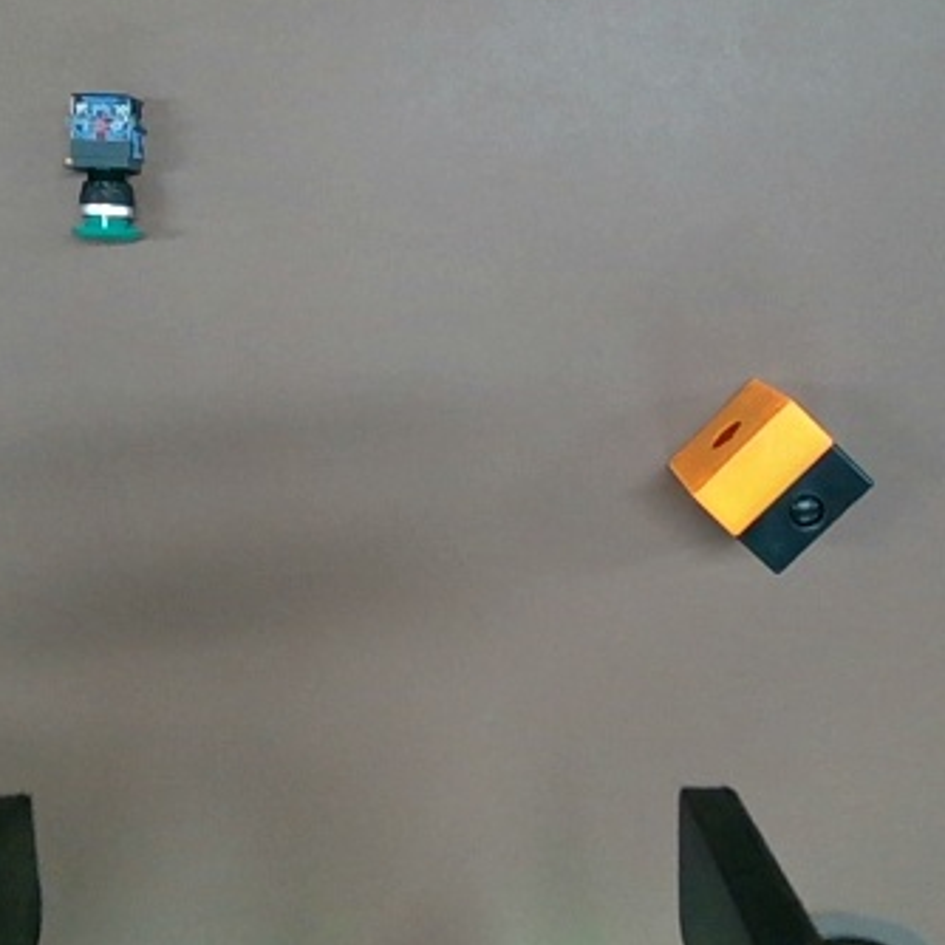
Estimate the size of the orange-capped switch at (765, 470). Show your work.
Physical span: about 8.7 cm
Endpoints: (713, 418), (823, 528)
Apparent span = sqrt((823 - 713)^2 + (528 - 418)^2) = 156 px
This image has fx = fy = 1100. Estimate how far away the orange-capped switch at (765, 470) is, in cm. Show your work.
Distance from the camera = focal length * physical span / apparent span = 1100 * 8.7 / 156 = 61.3 cm
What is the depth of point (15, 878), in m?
0.144
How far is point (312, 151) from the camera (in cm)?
62.2
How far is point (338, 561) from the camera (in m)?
0.669
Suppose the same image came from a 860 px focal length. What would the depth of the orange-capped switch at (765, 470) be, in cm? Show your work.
Distance from the camera = focal length * physical span / apparent span = 860 * 8.7 / 156 = 48.0 cm
